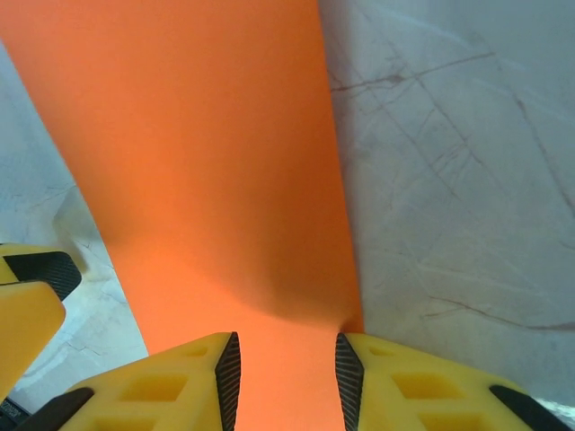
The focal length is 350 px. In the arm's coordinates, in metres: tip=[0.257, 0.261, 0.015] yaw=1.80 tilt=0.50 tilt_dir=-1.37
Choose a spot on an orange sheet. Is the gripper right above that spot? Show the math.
Orange sheet: pixel (184, 109)
Where the gripper would land: (300, 333)
Gap right in the picture ≈ -0.031 m
Gap up in the picture ≈ 0.058 m
Picture right, in the arm's axes = (cos(yaw), sin(yaw)) = (cos(1.80), sin(1.80)) = (-0.227, 0.974)
Picture up, in the arm's axes = (-sin(yaw), cos(yaw)) = (-0.974, -0.227)
Move = gap right × picture right + gap up × picture up = -0.031 × (-0.227, 0.974) + 0.058 × (-0.974, -0.227) = (-0.049, -0.043) m
New position = tip + move = (0.257, 0.261) + (-0.049, -0.043) = (0.208, 0.218) m
Length of the move = √((-0.049)² + (-0.043)²) = 0.065 m
Lined up (within 0.02 m)? 0.065 ≥ 0.02, so no
